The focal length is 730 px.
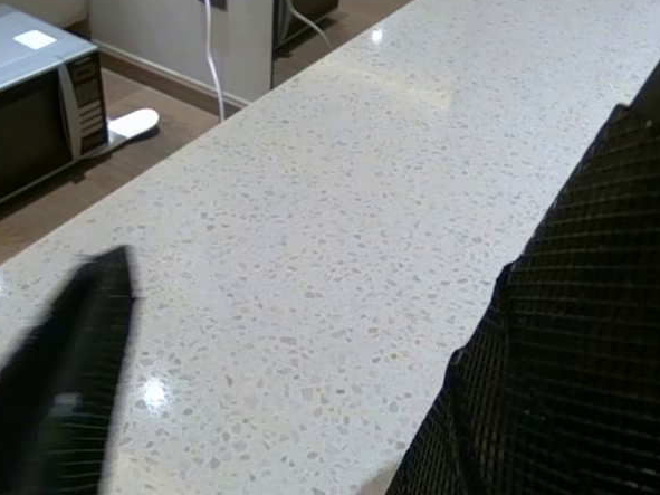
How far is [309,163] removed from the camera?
0.349 m

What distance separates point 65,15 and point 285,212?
174.3 centimetres

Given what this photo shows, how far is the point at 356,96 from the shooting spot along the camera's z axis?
1.322 feet

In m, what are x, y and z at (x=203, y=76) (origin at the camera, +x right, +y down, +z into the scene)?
(-0.317, -0.423, 1.827)

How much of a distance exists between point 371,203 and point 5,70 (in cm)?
132.4

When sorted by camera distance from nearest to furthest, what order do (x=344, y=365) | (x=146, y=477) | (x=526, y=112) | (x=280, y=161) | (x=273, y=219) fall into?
(x=146, y=477), (x=344, y=365), (x=273, y=219), (x=280, y=161), (x=526, y=112)

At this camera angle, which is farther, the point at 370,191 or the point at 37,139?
the point at 37,139

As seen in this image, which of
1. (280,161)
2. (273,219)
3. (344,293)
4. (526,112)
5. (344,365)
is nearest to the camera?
(344,365)

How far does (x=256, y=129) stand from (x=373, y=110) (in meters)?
0.067

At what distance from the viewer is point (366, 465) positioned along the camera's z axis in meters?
0.224

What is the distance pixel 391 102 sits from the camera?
0.403 metres

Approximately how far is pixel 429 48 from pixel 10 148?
1222 millimetres

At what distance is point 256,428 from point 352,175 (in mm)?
151

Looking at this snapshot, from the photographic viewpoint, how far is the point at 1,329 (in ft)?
0.820

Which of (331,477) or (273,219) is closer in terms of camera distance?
(331,477)

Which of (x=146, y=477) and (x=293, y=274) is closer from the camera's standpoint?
(x=146, y=477)

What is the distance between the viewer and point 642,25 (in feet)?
1.708

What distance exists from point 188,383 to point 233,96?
5.348ft

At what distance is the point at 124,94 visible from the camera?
1884 millimetres

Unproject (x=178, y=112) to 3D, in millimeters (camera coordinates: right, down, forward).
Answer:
(-384, -336, 1831)

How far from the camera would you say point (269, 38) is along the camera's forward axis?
167.7 cm

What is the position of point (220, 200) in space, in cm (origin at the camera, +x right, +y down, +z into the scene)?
(-4.8, -2.0, 31.9)

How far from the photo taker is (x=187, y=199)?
12.51 inches
